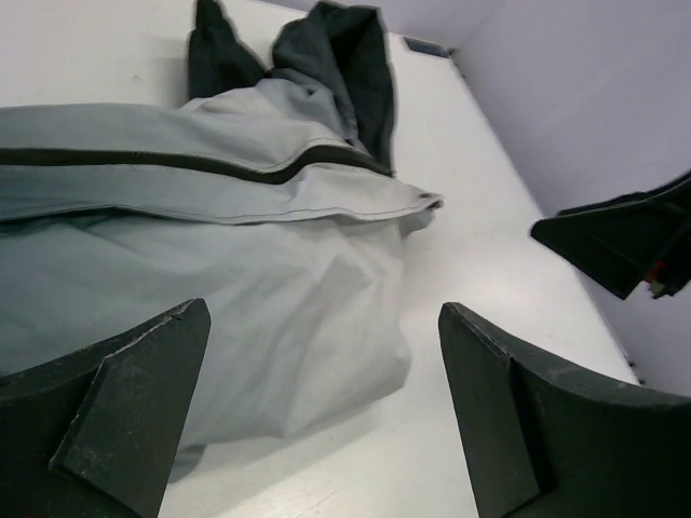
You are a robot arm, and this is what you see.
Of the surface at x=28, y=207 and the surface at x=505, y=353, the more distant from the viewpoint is the surface at x=28, y=207.
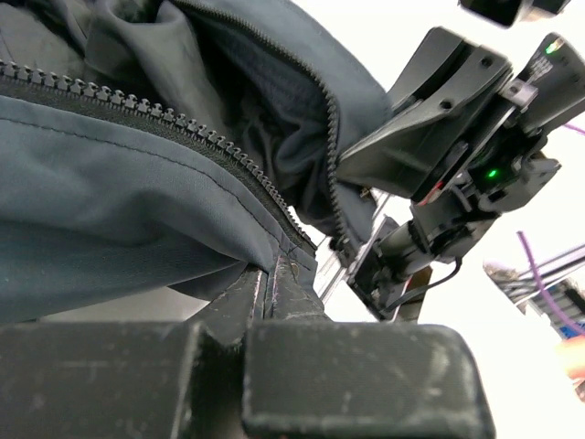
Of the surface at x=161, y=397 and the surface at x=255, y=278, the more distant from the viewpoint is the surface at x=255, y=278.
